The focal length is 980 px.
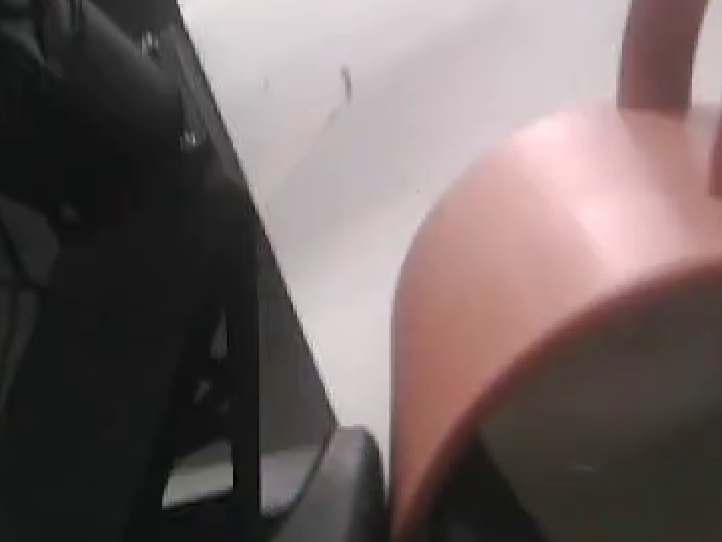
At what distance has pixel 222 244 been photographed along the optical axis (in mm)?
457

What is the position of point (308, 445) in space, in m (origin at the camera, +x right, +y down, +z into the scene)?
(-0.023, 0.078, 0.438)

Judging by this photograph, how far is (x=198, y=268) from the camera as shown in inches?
17.74

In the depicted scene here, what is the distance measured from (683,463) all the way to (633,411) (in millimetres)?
11

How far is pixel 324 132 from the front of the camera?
497mm

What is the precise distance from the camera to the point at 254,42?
1.790ft

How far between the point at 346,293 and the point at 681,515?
0.30 m

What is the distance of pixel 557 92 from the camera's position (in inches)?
17.94

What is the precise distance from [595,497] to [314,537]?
0.253 ft

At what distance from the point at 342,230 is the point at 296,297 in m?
0.04

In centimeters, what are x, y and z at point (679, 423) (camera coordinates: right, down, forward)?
(5.1, 2.5, 15.8)

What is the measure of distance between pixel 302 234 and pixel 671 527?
33.6 centimetres

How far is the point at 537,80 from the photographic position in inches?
18.21

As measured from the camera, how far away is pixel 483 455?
0.357ft

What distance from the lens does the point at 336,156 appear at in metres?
0.49

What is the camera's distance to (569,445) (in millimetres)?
159

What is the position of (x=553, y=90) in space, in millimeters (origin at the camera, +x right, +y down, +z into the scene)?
(90, -85, 457)
